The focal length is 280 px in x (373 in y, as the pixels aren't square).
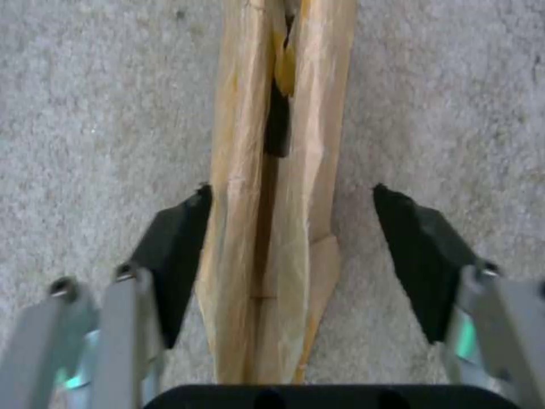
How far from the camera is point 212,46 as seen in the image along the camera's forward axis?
0.521ft

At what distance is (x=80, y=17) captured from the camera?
16.8cm

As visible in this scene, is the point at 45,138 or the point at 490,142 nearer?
the point at 490,142

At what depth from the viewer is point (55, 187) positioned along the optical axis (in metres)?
0.176

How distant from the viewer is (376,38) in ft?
0.483

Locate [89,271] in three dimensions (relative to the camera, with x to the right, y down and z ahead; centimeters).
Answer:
(-11.7, 3.2, 17.5)

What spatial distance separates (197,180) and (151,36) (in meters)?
0.070

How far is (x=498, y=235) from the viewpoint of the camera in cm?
14.3

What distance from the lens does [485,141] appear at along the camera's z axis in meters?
0.142

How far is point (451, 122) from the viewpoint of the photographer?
14.4cm

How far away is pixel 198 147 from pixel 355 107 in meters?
0.090

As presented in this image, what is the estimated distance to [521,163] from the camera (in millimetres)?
141

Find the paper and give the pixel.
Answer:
(273, 228)

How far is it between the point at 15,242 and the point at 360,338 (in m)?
0.224

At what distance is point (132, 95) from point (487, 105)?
19.7 centimetres

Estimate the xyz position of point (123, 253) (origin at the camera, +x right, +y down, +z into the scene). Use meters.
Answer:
(-0.093, 0.023, 0.172)

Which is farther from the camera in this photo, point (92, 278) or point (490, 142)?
point (92, 278)

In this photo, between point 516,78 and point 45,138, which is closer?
point 516,78
